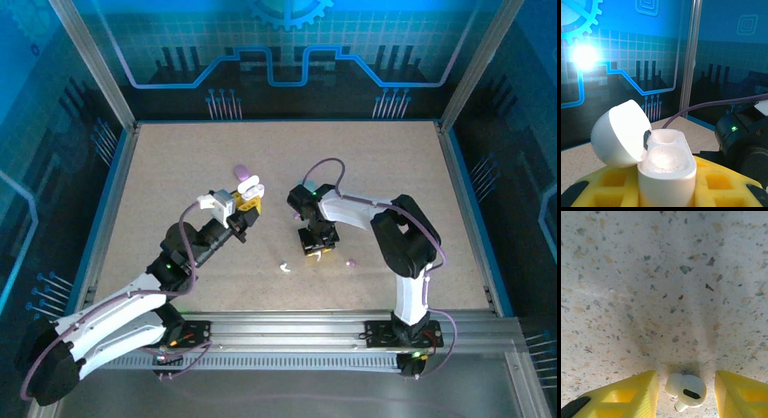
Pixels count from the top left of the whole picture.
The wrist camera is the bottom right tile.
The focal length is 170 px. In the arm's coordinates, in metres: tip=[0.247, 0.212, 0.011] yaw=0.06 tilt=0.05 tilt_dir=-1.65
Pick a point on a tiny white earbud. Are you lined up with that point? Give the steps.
Tiny white earbud: pixel (684, 390)
Going straight down, the gripper lands at: (686, 379)
Error right in the picture ≈ -0.002 m
Error up in the picture ≈ 0.001 m
Picture right, in the arm's axes = (cos(yaw), sin(yaw)) = (cos(0.06), sin(0.06)) = (0.998, 0.060)
Picture up, in the arm's axes = (-sin(yaw), cos(yaw)) = (-0.060, 0.998)
Move = error right * picture right + error up * picture up = -0.002 * (0.998, 0.060) + 0.001 * (-0.060, 0.998) = (-0.002, 0.001) m
New position = tip + move = (0.247, 0.212) + (-0.002, 0.001) = (0.245, 0.213) m
Length of the move = sqrt((-0.002)^2 + 0.001^2) = 0.002 m
Lined up (within 0.02 m)? 0.002 < 0.02, so yes
